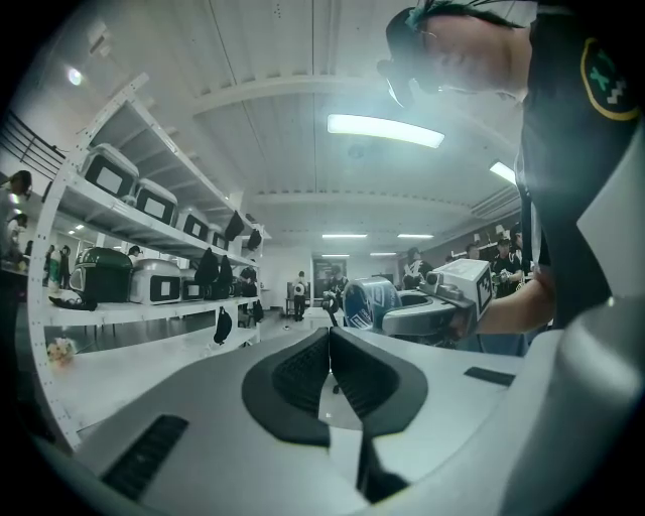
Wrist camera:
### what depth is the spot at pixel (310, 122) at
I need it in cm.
about 132 centimetres

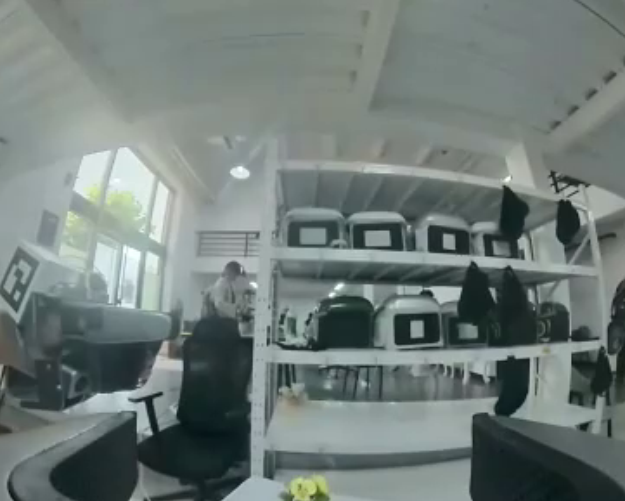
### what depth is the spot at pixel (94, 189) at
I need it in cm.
about 354 centimetres

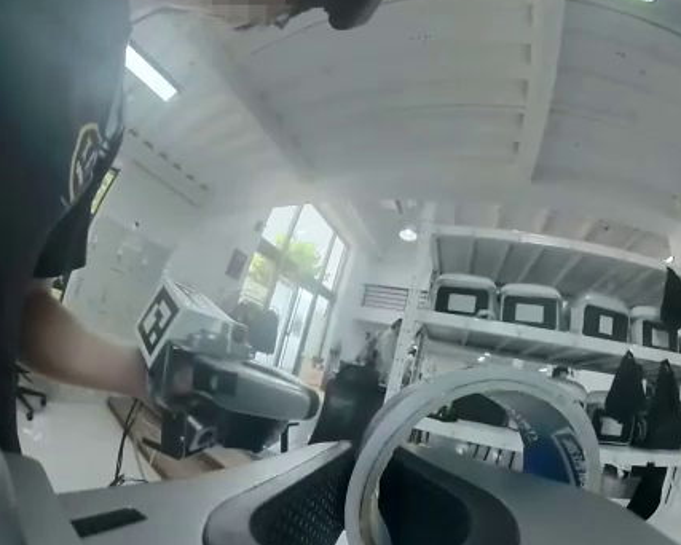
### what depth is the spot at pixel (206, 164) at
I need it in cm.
about 271 centimetres

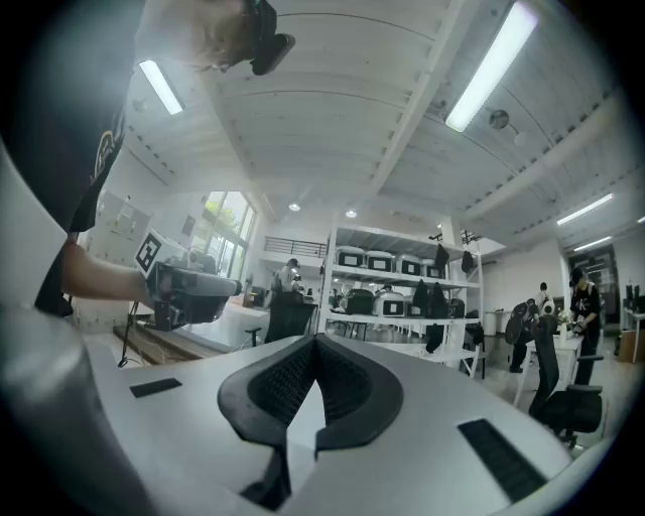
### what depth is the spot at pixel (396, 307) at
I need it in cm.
about 137 centimetres

